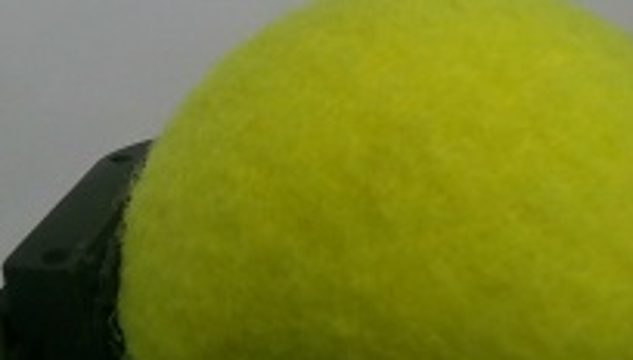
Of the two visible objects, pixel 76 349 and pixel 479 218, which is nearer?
pixel 479 218

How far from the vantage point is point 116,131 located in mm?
221

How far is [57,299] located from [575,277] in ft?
0.170

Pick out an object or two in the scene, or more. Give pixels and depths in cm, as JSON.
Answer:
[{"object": "tennis ball", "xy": [445, 268], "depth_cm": 5.2}]

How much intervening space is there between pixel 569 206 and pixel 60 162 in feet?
0.623

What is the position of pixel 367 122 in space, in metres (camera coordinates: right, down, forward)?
(0.004, -0.005, 0.056)

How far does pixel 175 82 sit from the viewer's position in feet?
0.756

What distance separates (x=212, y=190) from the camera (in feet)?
0.194

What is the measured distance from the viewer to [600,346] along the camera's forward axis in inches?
2.04

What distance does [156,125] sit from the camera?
0.737ft

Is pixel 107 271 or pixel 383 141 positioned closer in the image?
pixel 383 141

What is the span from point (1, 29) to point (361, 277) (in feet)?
0.683

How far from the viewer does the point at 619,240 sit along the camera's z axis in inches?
2.11

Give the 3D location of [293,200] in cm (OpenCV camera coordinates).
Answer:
(-0.2, 0.2, 5.6)

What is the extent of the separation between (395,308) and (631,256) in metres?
0.020

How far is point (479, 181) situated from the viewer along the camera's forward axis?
53 mm

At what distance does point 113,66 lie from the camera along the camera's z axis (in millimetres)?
227
